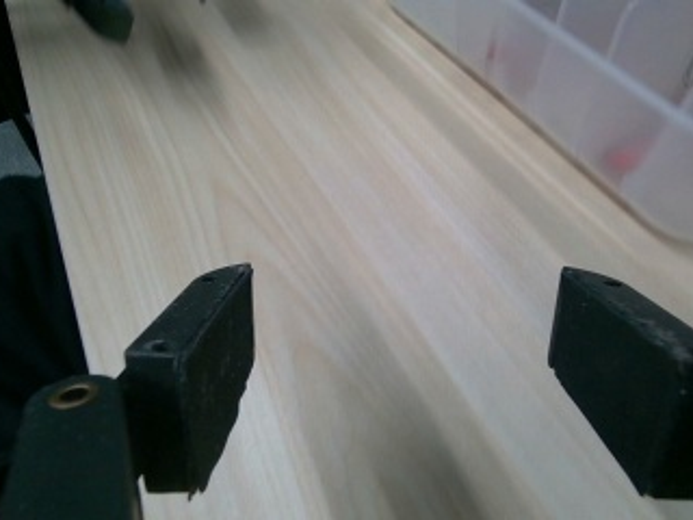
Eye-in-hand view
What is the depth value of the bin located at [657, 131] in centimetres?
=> Looks like 13.1 centimetres.
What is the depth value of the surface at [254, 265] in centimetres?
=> Looks like 18.3 centimetres.
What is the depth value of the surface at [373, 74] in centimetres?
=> Looks like 23.1 centimetres.
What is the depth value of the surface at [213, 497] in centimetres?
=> Looks like 14.2 centimetres.
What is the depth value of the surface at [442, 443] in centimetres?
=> Looks like 13.9 centimetres.
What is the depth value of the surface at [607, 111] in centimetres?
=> Looks like 14.4 centimetres.
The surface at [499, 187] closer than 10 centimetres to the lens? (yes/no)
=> no
